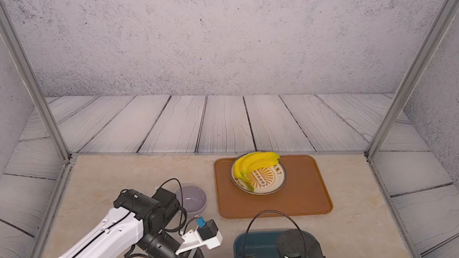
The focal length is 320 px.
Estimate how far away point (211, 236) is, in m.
0.617
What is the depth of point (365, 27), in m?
0.911
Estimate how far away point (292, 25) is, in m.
0.904
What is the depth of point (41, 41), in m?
0.934
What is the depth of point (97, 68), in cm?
100.0
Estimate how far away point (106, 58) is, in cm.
98.1
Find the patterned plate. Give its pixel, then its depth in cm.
(260, 174), 116.0 cm
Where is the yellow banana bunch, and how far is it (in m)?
(244, 164), 1.117 m
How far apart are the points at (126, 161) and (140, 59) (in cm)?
40.3
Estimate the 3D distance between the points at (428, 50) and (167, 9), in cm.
75.4
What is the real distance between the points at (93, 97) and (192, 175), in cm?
43.3
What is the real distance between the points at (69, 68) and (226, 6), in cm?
50.8
